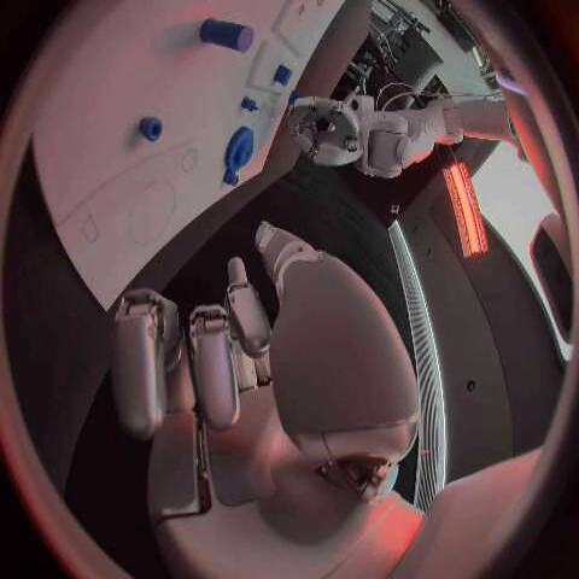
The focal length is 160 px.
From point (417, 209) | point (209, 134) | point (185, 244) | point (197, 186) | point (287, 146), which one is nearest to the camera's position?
point (209, 134)

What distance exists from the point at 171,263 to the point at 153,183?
14.1 cm

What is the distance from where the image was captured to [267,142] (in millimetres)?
300

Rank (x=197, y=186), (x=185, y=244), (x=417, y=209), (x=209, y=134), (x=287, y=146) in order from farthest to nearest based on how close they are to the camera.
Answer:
(x=417, y=209), (x=287, y=146), (x=185, y=244), (x=197, y=186), (x=209, y=134)

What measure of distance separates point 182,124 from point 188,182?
69 mm

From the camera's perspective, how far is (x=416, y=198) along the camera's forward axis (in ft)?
6.769

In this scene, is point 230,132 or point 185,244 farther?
point 185,244

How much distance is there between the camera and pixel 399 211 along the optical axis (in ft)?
7.363

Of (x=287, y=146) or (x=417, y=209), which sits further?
(x=417, y=209)

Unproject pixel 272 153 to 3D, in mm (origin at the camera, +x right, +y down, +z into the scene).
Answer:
(-34, -285, 369)

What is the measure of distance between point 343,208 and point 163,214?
6.430 ft

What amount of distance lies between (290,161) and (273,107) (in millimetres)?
409

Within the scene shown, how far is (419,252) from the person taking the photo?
66.96 inches

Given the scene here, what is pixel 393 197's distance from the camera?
7.154 ft

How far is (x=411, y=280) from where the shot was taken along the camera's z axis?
5.210 feet

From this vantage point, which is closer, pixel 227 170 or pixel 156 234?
pixel 156 234

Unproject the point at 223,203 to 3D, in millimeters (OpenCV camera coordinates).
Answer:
(-123, -140, 298)

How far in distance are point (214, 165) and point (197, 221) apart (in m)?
0.084

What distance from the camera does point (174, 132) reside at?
9.7 centimetres

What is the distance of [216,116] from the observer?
134mm

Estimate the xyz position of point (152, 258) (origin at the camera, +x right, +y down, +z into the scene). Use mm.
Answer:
(-175, -33, 172)

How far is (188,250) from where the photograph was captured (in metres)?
0.266

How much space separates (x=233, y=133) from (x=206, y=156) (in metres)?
0.052
